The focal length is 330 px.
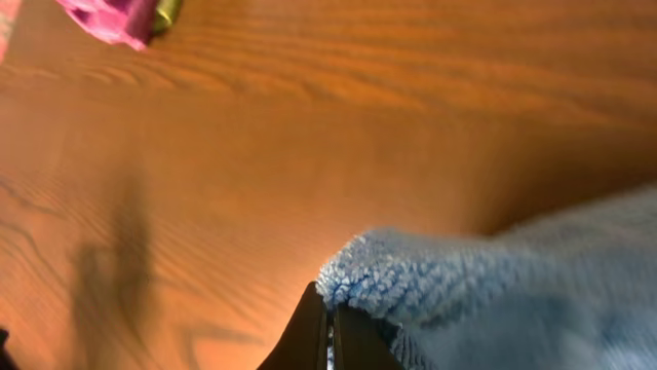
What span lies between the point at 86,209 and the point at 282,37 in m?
0.31

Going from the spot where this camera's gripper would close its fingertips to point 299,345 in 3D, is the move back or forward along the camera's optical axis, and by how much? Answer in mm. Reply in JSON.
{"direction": "back", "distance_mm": 35}

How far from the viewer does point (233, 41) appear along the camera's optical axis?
0.31 meters

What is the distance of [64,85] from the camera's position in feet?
1.57

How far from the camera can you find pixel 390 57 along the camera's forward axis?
0.745 ft

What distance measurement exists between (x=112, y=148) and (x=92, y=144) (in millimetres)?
47

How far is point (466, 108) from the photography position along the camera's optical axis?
7.76 inches

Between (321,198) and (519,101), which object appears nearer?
(519,101)

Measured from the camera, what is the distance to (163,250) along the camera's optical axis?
1.026 ft

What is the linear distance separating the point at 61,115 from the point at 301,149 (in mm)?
423

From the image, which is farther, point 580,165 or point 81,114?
point 81,114

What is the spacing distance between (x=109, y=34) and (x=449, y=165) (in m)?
0.40

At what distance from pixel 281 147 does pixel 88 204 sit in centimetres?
28.4

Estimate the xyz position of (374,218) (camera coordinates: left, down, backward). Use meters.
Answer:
(-0.031, 0.022, -0.215)

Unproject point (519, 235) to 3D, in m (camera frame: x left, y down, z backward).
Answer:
(-0.100, 0.027, -0.169)

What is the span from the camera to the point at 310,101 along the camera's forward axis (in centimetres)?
25.5

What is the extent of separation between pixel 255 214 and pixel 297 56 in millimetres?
131

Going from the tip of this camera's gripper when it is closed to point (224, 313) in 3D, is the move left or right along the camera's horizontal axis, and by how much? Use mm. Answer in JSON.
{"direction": "left", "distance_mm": 81}

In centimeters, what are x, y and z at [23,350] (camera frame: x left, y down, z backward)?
(37.9, 20.9, -41.5)

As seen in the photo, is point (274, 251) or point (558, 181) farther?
point (274, 251)

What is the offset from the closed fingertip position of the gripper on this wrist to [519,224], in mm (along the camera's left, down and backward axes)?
(-103, -13, -80)

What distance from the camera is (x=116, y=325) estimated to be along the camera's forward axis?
331mm

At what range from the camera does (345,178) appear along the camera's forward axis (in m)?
0.23

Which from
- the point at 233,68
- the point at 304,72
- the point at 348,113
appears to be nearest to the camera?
the point at 348,113

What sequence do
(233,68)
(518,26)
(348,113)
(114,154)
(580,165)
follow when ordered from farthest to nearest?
(114,154) > (233,68) > (348,113) > (518,26) > (580,165)

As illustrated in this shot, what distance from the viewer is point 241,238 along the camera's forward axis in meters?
0.27

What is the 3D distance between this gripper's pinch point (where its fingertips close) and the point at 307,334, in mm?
31
